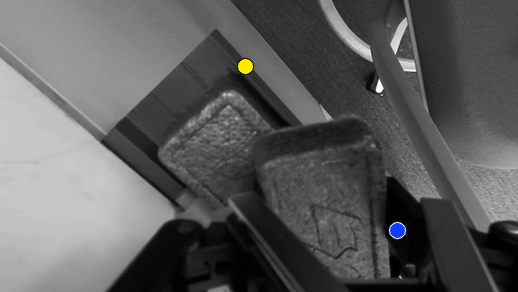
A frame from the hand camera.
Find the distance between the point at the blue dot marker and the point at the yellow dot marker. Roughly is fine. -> ~98 millimetres.
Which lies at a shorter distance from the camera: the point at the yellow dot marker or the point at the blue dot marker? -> The point at the blue dot marker.
